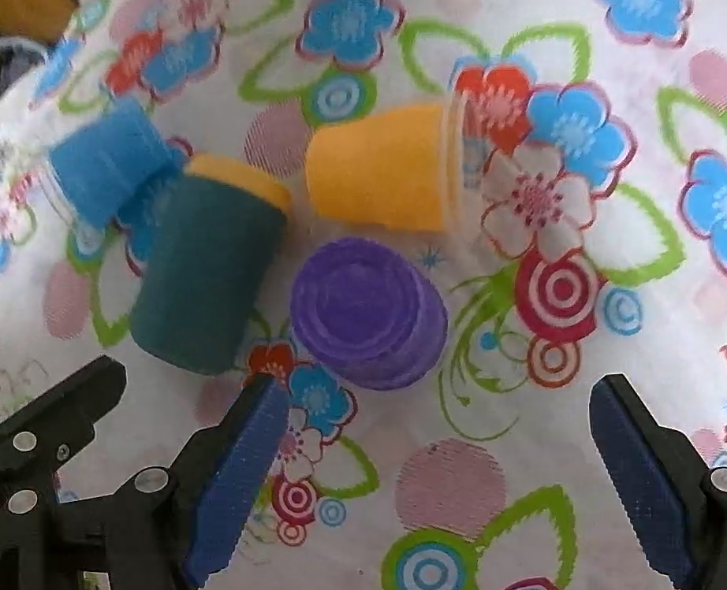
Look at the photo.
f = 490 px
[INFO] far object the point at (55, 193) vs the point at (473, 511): The point at (55, 193).
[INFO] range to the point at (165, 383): 28.8 centimeters.
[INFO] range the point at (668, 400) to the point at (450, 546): 14.6 centimeters.
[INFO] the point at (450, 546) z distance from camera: 23.8 centimeters.
